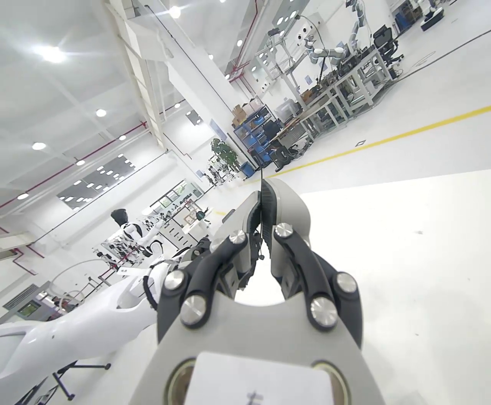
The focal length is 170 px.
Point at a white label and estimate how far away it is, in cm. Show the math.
Position in the image: (222, 379)
Opposite edges: (191, 378), (329, 378)
Size in pixels = 329 - 191 = 138 px
True size ≈ 3.6 cm
Distance = focal length * true size / size in pixels = 170 * 3.6 / 138 = 4.4 cm
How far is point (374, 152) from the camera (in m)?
2.043
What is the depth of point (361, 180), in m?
1.782
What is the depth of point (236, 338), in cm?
5.3
